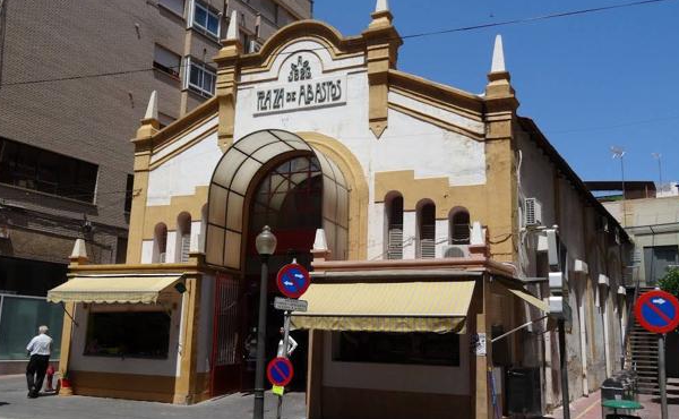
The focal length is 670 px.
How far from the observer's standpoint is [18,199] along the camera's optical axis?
21911 mm

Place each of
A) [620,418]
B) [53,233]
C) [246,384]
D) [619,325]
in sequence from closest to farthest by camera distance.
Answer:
1. [620,418]
2. [246,384]
3. [53,233]
4. [619,325]

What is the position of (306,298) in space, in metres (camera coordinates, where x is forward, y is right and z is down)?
(13.55, -0.68, 1.81)

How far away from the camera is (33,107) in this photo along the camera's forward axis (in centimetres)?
2275

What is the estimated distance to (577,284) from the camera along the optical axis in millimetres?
20496

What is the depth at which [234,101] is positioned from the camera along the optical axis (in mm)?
18346

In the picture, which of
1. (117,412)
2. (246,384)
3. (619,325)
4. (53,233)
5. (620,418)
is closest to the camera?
(620,418)

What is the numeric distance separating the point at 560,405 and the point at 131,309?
36.7ft

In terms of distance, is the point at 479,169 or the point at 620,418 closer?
the point at 620,418

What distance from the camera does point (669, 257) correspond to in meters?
32.5

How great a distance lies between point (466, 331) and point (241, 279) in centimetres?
699

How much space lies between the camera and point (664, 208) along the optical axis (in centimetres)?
3270

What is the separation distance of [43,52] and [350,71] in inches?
496

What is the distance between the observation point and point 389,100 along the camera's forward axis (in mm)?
16270

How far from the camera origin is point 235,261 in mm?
17450

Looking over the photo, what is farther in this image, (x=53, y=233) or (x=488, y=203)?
(x=53, y=233)

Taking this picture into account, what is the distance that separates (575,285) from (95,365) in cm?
1387

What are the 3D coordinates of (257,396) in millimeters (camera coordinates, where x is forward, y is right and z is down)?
(11482, -1414, 3229)

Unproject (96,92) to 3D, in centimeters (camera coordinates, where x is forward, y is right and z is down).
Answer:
(2547, -929, -448)

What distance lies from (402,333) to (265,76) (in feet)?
26.6

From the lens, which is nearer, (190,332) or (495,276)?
(495,276)

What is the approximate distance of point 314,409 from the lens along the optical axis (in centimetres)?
1400

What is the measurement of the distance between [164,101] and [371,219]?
16375 millimetres
